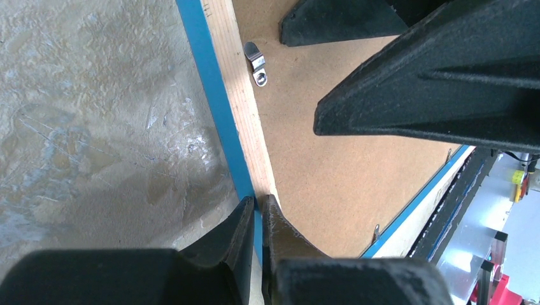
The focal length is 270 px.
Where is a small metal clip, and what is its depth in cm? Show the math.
Location: (252, 52)
Edge pixels: (249, 42), (264, 84)
Apparent span = √((264 − 249)² + (84 − 42)²) = 45 px
Physical span ≈ 2.2 cm
Depth = focal length × physical span ÷ apparent span = 270 × 2.2 ÷ 45 = 13.2 cm
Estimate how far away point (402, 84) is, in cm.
8.3
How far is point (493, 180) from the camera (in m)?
0.608
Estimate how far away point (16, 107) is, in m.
0.091
